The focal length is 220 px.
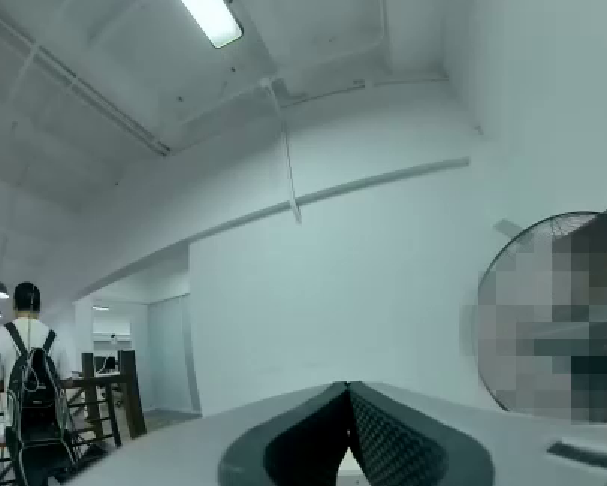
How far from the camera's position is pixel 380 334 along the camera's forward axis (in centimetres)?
117.2

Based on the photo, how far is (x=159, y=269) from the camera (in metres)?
4.200

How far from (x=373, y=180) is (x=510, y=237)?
97.4 centimetres

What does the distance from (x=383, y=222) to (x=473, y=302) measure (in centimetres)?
74.4

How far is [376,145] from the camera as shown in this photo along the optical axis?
156.1cm

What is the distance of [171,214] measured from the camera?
85.69 inches

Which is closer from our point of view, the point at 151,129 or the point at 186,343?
the point at 151,129

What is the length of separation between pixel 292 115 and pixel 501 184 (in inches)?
70.59

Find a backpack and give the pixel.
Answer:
(23,379)

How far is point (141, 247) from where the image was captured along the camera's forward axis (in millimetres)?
2212

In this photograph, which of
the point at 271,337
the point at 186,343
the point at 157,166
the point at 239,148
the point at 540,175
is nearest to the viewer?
the point at 540,175

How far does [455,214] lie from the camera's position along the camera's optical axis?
1.238 meters

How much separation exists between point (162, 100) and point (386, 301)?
9.371ft

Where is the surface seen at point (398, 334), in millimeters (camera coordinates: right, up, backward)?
(530, -514, -1132)

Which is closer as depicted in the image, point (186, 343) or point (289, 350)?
point (289, 350)

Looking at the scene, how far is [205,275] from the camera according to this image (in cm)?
180.3

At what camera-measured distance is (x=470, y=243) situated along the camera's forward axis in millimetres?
1145

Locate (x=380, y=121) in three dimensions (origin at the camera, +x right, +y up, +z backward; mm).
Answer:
(569, 967, -1626)
